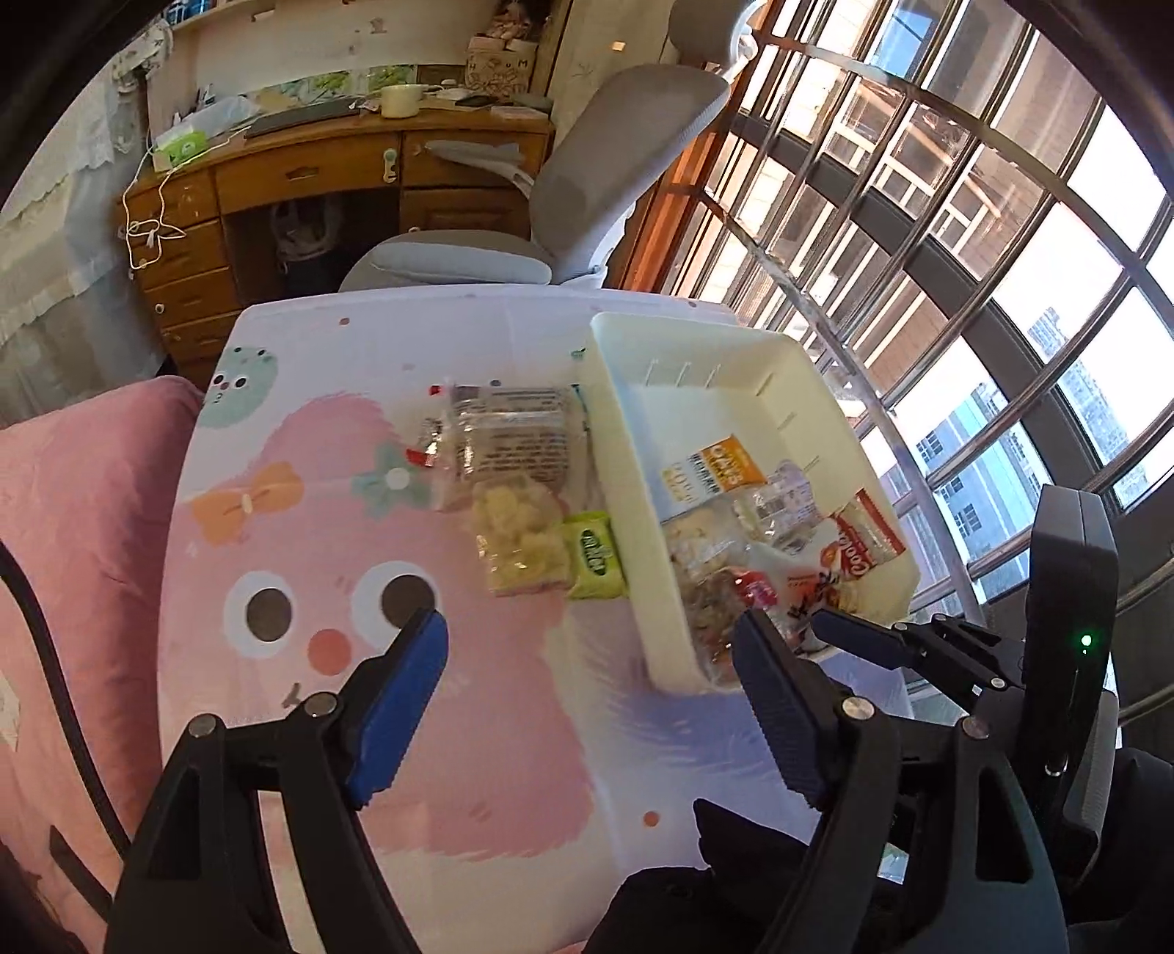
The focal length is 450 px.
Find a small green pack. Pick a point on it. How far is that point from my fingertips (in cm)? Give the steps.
Where the fingertips would meet: pixel (583, 616), depth ≈ 13.1 cm
Small green pack: pixel (593, 555), depth ≈ 33.6 cm
Forward = object depth - fingertip depth = 33.6 - 13.1 = 20.5 cm
Right of the fingertips ≈ 0.7 cm
Down from the fingertips ≈ 0.8 cm
Straight-line distance = √(forward² + right² + down²) = √(20.5² + 0.7² + 0.8²) = 20.5 cm
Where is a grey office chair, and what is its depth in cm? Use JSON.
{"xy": [588, 184], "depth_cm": 61.2}
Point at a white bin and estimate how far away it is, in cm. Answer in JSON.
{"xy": [705, 346], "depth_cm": 43.1}
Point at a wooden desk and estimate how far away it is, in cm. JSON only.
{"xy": [294, 184], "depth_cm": 70.8}
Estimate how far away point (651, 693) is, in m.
0.307
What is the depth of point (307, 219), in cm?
108.2
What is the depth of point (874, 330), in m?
0.477
